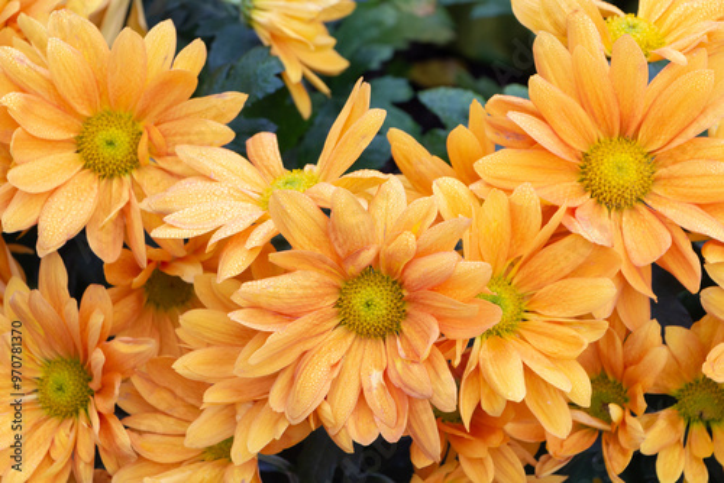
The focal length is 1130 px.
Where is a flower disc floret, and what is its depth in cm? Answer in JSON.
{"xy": [617, 172], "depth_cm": 27.6}
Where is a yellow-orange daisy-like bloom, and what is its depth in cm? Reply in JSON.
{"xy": [364, 314], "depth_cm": 26.2}
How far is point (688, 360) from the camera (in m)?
0.284
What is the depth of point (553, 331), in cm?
26.0
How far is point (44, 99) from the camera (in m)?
0.284
